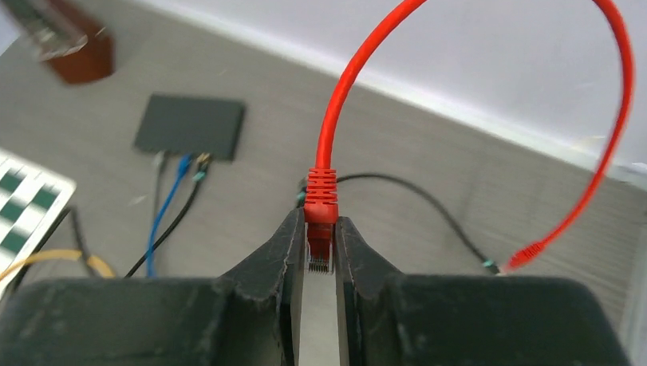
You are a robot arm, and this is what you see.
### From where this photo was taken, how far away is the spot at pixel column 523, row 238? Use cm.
46.6 cm

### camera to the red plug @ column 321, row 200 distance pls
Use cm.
13.5 cm

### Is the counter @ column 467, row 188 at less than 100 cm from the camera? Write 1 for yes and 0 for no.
1

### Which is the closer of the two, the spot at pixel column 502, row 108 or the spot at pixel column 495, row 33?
the spot at pixel column 495, row 33

